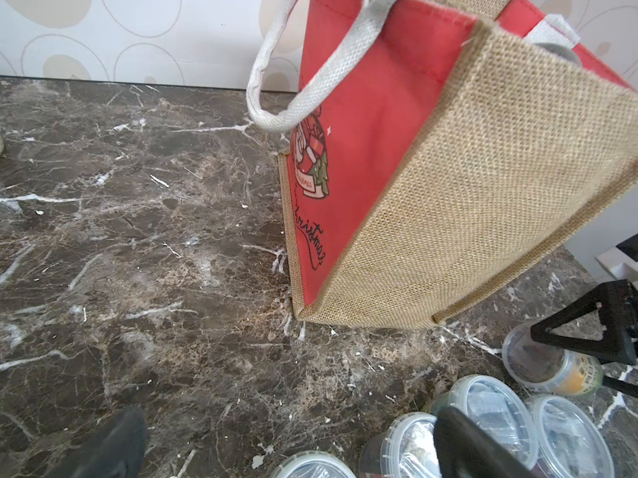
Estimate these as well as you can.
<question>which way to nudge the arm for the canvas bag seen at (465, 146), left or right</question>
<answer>right</answer>
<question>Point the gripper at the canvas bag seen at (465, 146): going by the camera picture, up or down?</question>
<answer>up</answer>
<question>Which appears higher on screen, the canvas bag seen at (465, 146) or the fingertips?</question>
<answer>the canvas bag seen at (465, 146)</answer>
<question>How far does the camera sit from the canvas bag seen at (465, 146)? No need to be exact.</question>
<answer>16 centimeters</answer>
